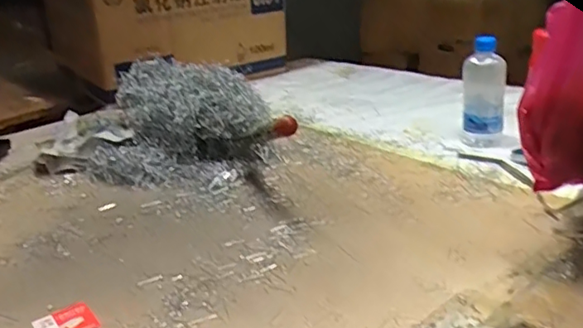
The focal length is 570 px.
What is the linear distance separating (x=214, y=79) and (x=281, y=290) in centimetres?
45.5

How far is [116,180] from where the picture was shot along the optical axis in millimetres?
919

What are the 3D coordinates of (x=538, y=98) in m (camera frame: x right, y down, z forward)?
(0.248, -0.066, 0.575)

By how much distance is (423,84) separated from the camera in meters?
1.308

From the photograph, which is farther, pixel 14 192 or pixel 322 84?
pixel 322 84

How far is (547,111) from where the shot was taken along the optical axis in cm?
57.2

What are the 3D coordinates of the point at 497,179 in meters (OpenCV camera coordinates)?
(0.298, 0.022, 0.829)

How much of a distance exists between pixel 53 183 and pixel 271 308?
1.701 feet

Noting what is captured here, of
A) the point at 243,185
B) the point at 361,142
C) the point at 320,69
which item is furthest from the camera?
the point at 320,69

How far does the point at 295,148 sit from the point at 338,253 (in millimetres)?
325

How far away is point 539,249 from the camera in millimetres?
659

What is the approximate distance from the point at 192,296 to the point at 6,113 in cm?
81.1

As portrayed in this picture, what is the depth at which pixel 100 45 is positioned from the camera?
1.228 m

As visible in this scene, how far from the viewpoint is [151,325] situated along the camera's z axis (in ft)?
1.897

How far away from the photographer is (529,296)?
57.6 centimetres

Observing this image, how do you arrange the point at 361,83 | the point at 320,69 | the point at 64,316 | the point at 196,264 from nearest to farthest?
1. the point at 64,316
2. the point at 196,264
3. the point at 361,83
4. the point at 320,69

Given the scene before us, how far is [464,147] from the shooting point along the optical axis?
0.941 metres

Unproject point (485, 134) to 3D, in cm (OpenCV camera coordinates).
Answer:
(31.9, -4.8, 94.0)

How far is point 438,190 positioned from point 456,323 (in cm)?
29.3

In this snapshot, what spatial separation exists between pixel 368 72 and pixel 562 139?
88.2 cm

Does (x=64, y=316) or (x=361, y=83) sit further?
(x=361, y=83)

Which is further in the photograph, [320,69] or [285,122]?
[320,69]

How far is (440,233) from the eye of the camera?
27.80 inches
